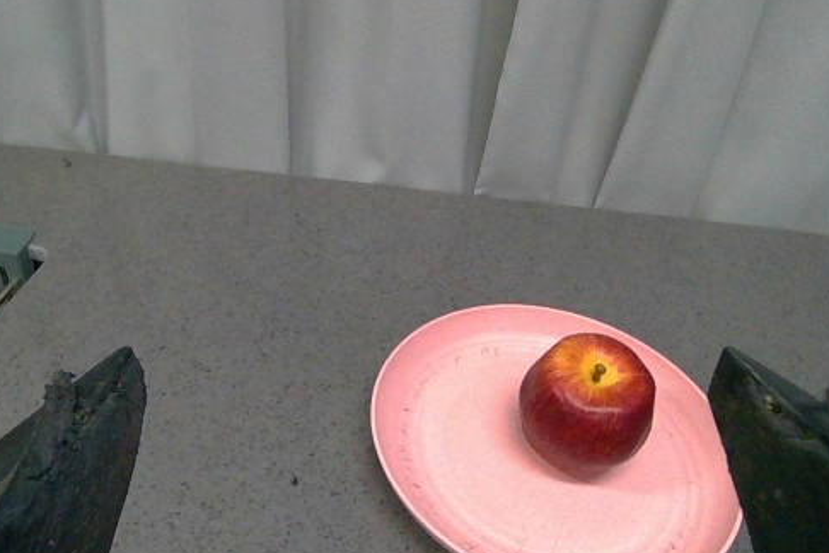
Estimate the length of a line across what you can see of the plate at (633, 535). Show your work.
Actual size: about 22.3 cm
Edge pixels: (383, 367), (732, 542)
Size in the image = sqrt((732 - 383)^2 + (542 - 367)^2) = 390 px
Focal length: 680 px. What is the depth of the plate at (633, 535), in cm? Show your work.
Distance = focal length * actual size / size in the image = 680 * 22.3 / 390 = 38.9 cm
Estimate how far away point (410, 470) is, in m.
0.414
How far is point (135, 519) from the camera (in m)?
0.385
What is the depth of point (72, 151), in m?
0.762
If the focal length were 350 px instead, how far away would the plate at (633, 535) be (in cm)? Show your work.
Distance = focal length * actual size / size in the image = 350 * 22.3 / 390 = 20.0 cm
